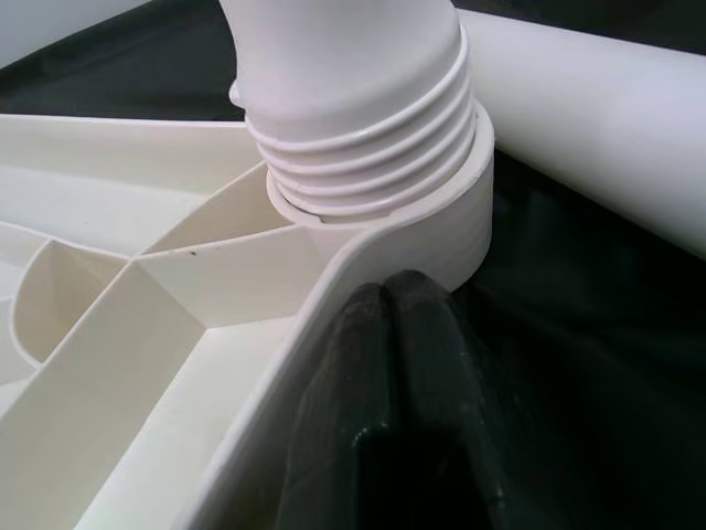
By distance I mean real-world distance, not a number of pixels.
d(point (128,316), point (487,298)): 10.1 centimetres
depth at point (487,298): 10.9 centimetres
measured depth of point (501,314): 10.6 centimetres
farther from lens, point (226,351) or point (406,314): point (226,351)
